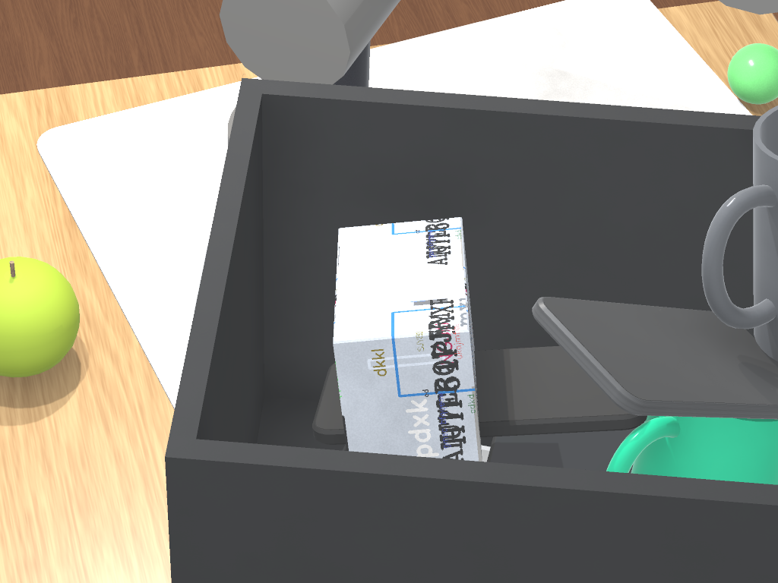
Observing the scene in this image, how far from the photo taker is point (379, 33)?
2946 mm

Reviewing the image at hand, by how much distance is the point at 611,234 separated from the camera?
3.865 feet

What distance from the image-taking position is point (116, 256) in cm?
136.7

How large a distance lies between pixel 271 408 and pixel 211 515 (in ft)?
0.99

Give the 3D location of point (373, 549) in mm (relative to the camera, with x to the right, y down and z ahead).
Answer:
(-7, 112, 982)

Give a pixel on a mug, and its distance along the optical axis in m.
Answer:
(763, 243), 1.062 m

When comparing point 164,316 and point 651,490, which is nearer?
point 651,490

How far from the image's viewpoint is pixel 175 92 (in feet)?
4.88

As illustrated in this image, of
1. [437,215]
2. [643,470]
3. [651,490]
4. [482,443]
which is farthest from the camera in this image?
[482,443]

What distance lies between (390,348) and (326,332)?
212 mm

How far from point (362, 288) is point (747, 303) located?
0.783 feet

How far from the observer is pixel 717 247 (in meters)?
1.04

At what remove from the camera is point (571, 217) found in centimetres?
117.2

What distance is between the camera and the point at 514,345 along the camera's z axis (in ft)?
4.06

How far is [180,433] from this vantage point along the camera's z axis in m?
0.96

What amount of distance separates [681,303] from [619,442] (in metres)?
0.08

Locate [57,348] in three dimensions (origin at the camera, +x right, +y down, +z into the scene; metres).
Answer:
(-0.185, 0.032, 1.266)

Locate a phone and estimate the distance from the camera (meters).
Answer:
[664, 358], 1.019 meters

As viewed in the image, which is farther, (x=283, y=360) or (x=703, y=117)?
(x=283, y=360)
